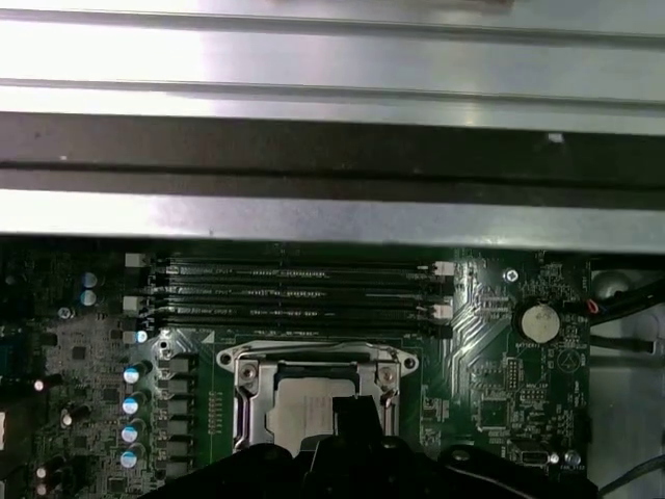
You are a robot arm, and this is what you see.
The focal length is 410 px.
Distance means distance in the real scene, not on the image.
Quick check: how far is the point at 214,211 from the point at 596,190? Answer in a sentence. The 3D distance between the point at 214,211 and the point at 596,190 comes to 5.9 cm.
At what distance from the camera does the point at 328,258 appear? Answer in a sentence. The distance from the camera to the point at 328,258 comes out to 21.0 cm.
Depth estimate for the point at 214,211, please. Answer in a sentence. From where the picture was taken, the point at 214,211 is about 6.2 cm away.
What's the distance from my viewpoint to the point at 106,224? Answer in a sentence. Along the camera's viewing axis, the point at 106,224 is 6.2 cm out.
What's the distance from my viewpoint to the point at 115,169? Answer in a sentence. Looking through the camera, the point at 115,169 is about 6.2 cm away.
